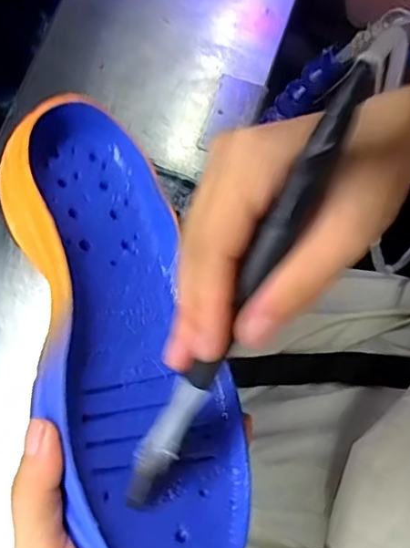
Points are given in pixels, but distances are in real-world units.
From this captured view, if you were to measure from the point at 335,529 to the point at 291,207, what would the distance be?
0.21 m

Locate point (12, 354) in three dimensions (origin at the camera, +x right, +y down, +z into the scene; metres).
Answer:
(-0.176, 0.073, 0.502)

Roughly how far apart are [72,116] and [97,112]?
0.01 meters

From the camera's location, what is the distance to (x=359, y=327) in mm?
481

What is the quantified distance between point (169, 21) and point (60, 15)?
0.12 metres

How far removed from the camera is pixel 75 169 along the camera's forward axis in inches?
11.78

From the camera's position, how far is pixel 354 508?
29.9 centimetres

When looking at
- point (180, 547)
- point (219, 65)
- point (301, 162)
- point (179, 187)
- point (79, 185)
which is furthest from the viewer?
point (219, 65)

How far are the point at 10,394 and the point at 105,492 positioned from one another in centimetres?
31.2

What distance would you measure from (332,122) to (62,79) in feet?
1.53

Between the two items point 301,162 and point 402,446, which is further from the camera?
point 402,446

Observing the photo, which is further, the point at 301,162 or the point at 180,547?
the point at 180,547

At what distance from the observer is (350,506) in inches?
11.96

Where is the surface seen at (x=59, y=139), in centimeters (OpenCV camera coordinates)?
(-7.7, -7.1, 29.5)

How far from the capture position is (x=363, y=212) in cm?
19.5

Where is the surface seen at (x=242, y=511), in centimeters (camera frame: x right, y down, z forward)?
(1.6, 10.1, 23.0)

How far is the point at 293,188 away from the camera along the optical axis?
0.18 m

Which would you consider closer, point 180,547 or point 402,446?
point 180,547

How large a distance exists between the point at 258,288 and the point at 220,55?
17.97 inches

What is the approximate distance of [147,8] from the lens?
59.7cm

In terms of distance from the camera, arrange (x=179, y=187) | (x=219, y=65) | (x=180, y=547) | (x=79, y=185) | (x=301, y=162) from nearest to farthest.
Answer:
(x=301, y=162), (x=180, y=547), (x=79, y=185), (x=179, y=187), (x=219, y=65)

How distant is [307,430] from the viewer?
1.353 ft

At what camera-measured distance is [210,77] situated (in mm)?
579
